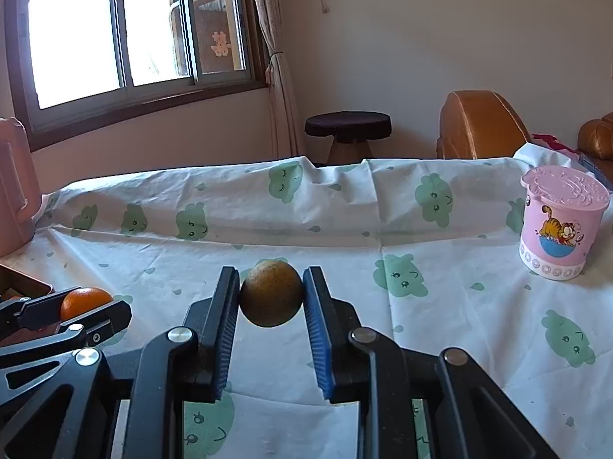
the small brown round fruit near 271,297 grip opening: 0.02 m.
